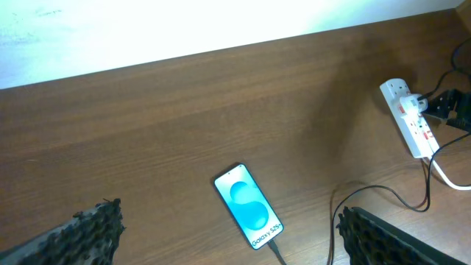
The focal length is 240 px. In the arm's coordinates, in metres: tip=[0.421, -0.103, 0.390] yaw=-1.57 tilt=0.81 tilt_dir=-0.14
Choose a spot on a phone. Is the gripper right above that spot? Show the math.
Phone: at (252, 212)
Going straight down, the gripper lands at: (204, 217)
Offset right in the image ≈ 0.095 m
Offset up in the image ≈ 0.011 m
Image right, in the arm's axes = (cos(yaw), sin(yaw)) = (cos(-1.57), sin(-1.57)) = (0.001, -1.000)
Image up, in the arm's axes = (-sin(yaw), cos(yaw)) = (1.000, 0.001)
Move = offset right × image right + offset up × image up = 0.095 × (0.001, -1.000) + 0.011 × (1.000, 0.001) = (0.011, -0.095) m
Target = tip + move = (0.421, -0.103) + (0.011, -0.095) = (0.432, -0.198) m
Distance to move = √(0.011² + (-0.095)²) = 0.096 m
Lined up (within 0.02 m)? 0.096 ≥ 0.02, so no
